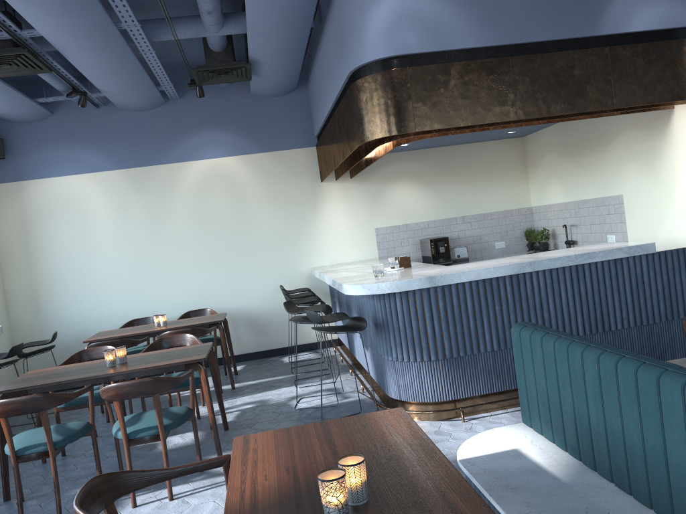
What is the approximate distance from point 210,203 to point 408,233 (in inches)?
105

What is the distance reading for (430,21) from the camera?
4.58m

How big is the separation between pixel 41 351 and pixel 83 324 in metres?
1.15

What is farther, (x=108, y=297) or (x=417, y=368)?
(x=108, y=297)

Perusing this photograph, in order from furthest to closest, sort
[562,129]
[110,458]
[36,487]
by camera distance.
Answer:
[562,129], [110,458], [36,487]

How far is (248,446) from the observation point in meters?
2.26

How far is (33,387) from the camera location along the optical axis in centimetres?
408

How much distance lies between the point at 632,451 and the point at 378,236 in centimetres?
609

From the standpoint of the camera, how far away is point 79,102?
21.4ft

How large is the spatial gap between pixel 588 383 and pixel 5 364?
548cm

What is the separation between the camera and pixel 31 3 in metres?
4.14

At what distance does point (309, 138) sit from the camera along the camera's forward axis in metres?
7.86

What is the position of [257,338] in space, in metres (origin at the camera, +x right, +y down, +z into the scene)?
(-1.13, 1.08, 7.83)

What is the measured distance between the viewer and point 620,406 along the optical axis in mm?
2078

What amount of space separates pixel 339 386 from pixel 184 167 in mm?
3620

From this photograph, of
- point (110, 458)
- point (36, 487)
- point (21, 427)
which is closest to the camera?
point (36, 487)

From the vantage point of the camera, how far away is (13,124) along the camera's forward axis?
7.35 m

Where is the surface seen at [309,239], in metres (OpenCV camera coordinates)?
(-0.44, -0.23, 7.89)

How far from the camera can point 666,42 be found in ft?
15.9

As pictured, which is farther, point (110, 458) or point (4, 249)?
point (4, 249)

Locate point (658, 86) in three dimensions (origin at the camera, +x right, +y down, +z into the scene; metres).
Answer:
(2.58, -1.40, 4.86)

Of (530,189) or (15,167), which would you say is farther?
(530,189)

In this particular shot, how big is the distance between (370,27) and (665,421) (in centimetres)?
367
